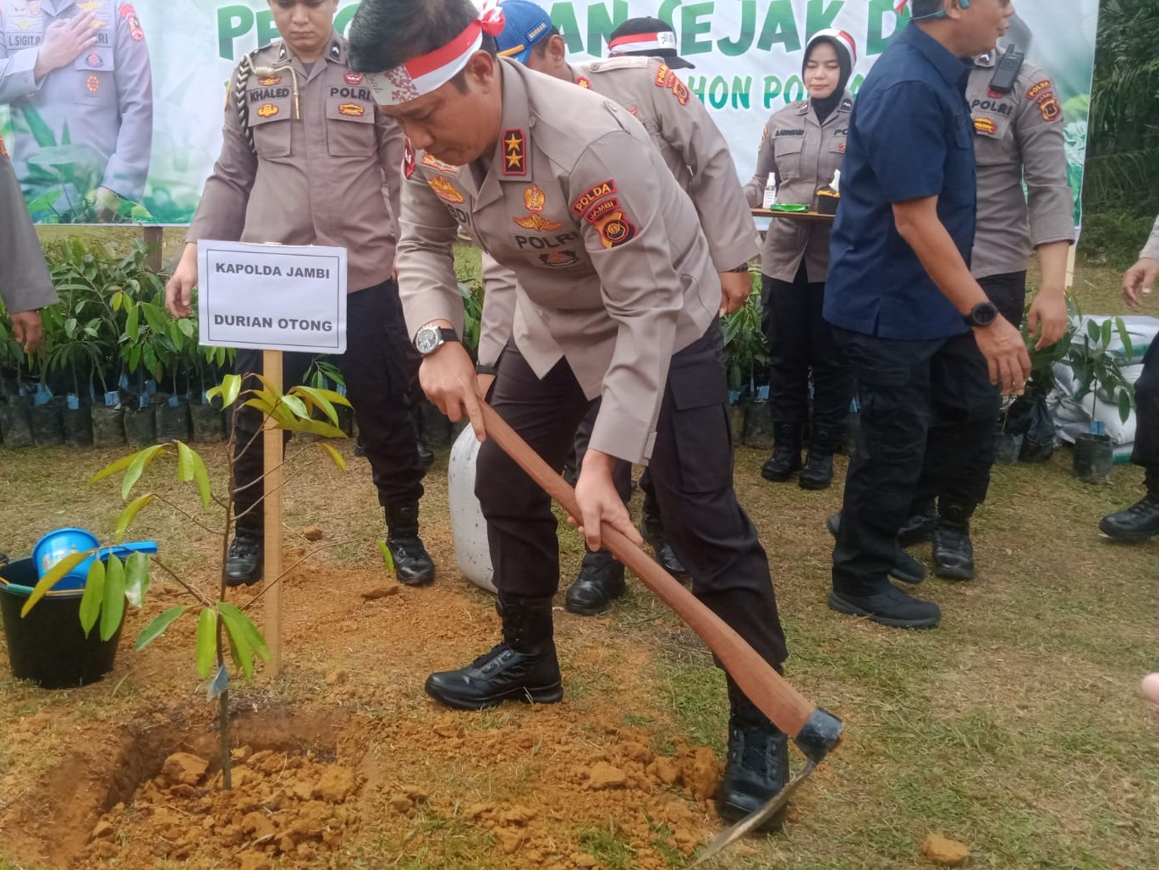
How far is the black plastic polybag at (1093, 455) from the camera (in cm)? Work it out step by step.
Opposite edges: (1092, 433), (1092, 483)
True size ≈ 23.8 cm
Apparent size = 483 − 433 = 50 px
Focal length ≈ 1050 px
Depth = focal length × true size ÷ apparent size = 1050 × 23.8 ÷ 50 = 499.8 cm
